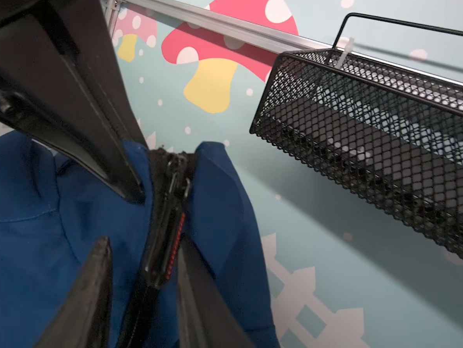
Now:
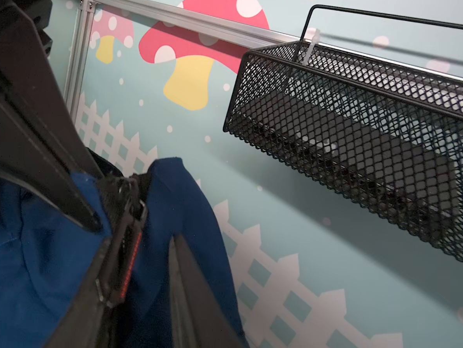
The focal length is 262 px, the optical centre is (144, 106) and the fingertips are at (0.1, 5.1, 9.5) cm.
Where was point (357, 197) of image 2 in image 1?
[391, 209]
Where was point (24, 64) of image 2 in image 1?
[90, 34]
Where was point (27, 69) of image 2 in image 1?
[93, 38]
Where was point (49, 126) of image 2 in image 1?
[108, 94]
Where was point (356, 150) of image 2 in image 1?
[393, 159]
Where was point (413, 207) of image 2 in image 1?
[453, 223]
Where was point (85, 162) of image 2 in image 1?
[135, 133]
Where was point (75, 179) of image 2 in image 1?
[126, 147]
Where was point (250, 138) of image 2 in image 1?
[278, 142]
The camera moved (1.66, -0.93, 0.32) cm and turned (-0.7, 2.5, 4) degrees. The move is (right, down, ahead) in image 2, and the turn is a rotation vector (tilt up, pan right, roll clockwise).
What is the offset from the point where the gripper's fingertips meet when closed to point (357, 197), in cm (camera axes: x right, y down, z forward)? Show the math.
Same point in image 1: (391, 209)
Lens distortion: small
With the camera's turn undone = (391, 209) rotated by (0.7, -2.5, -4) degrees = (375, 185)
Shift in x = 375 - 357 = 18 px
Pixels from centre = 375 - 144 = 231 px
Depth = (focal length * move right - pixels from centre * move ahead) / shift = (262 * 1.66 - 231 * 0.32) / 18 = (434.92 - 73.92) / 18 = 361 / 18 = 20.1 cm
Right of the camera: about 16.4 cm
Down from the camera: about 6.5 cm
Offset = (right, down, depth) - fingertips = (16.4, 6.5, 20.1) - (0.1, 5.1, 9.5) = (16.3, 1.4, 10.6) cm
Between the fingers? no
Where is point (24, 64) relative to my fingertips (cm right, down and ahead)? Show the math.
Same point in image 1: (90, 34)
Lens distortion: small
With the camera's turn undone = (90, 34) rotated by (0.7, -2.5, -4) degrees = (73, 34)
Shift in x = 73 - 24 = 49 px
Pixels from centre = 73 - 144 = -71 px
Depth = (focal length * move right - pixels from centre * move ahead) / shift = (262 * 1.66 - (-71) * 0.32) / 49 = (434.92 - (-22.72)) / 49 = 457.64 / 49 = 9.3 cm
Right of the camera = (x - centre x) * depth / focal length = (24 - 144) * 9.3 / 262 = -4.3 cm
Down from the camera = (y - centre y) * depth / focal length = (64 - 106) * 9.3 / 262 = -1.5 cm
Offset = (right, down, depth) - fingertips = (-4.3, -1.5, 9.3) - (0.1, 5.1, 9.5) = (-4.4, -6.6, -0.2) cm
Between the fingers? no
